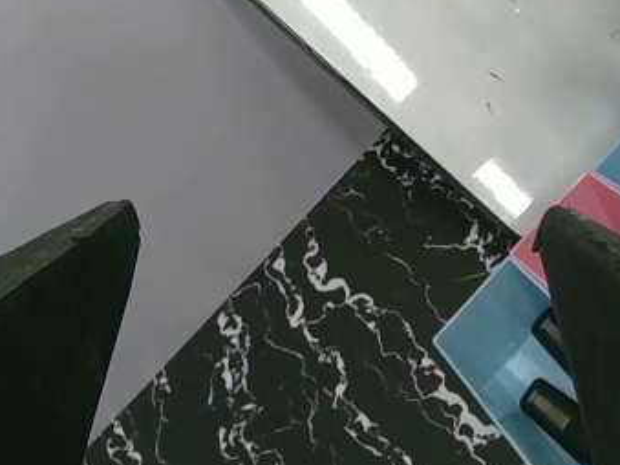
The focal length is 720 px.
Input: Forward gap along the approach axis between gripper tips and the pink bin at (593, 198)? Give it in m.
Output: 0.185
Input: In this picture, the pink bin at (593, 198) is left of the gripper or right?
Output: right
